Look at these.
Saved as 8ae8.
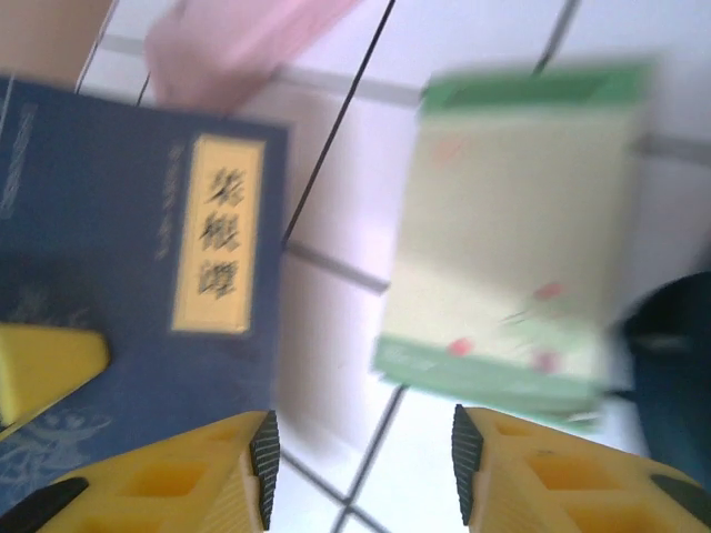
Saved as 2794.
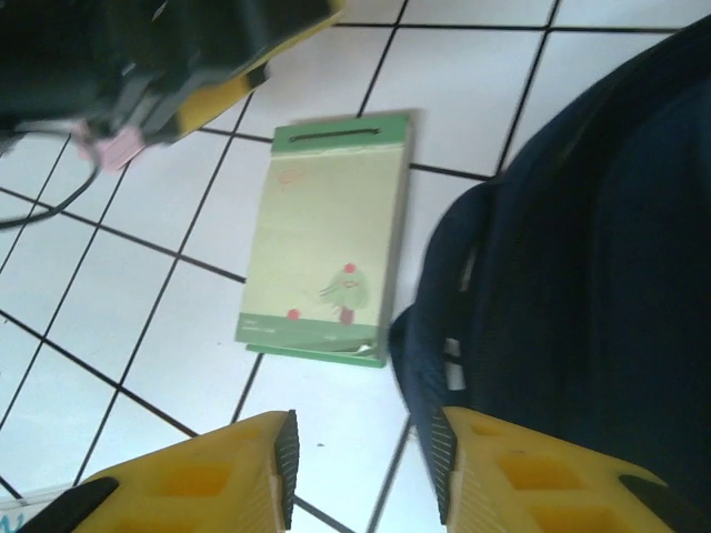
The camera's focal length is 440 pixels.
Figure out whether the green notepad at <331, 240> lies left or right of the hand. left
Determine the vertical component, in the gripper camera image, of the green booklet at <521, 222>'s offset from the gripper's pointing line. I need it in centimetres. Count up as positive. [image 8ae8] 1.1
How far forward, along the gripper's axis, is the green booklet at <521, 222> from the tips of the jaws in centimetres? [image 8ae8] 10.0
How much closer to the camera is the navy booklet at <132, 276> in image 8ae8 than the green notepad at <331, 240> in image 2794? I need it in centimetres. 6.7
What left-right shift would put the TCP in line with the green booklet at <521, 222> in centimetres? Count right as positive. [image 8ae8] 6.5
